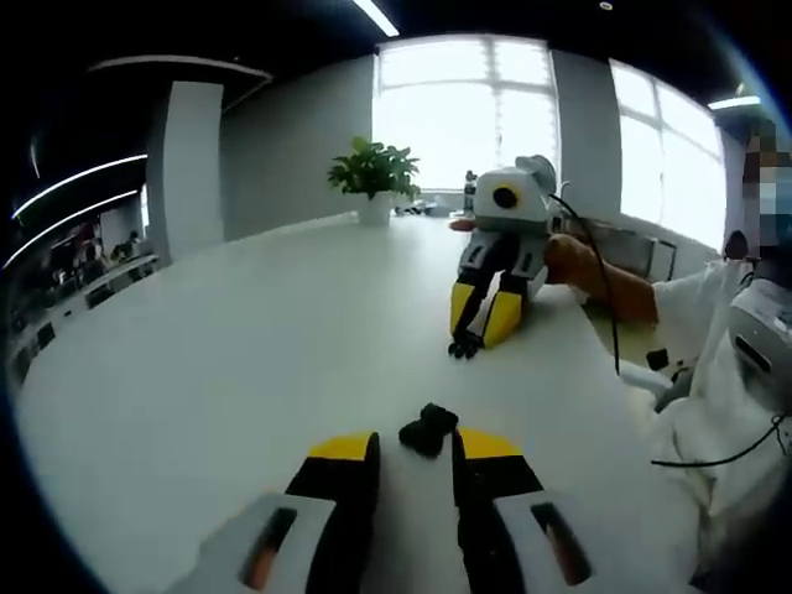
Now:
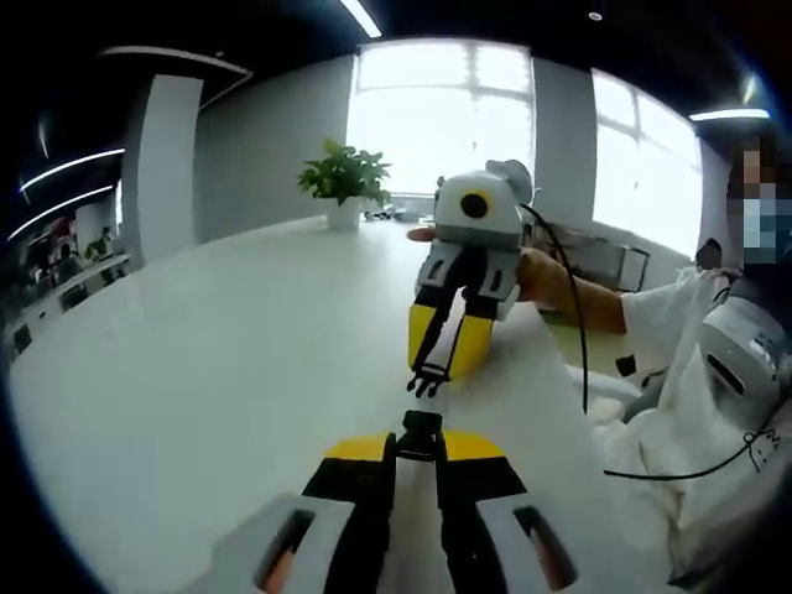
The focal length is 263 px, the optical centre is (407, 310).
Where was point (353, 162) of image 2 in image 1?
[382, 158]
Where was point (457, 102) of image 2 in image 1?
[479, 97]
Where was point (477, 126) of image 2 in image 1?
[501, 121]
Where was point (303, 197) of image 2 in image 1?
[333, 194]
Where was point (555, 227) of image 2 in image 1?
[584, 220]
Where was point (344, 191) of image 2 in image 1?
[374, 185]
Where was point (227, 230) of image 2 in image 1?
[256, 230]
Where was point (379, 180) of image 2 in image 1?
[408, 174]
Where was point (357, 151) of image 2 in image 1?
[384, 147]
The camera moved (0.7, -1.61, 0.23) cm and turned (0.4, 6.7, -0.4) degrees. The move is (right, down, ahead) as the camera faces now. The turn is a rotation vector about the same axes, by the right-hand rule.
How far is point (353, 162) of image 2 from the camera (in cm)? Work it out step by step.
Same point in image 1: (382, 158)
Lens distortion: too large to triangulate
Depth by eye ≈ 84.6 cm
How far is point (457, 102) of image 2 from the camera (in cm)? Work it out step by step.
Same point in image 1: (479, 97)
Lens distortion: too large to triangulate
Depth by eye ≈ 169.0 cm
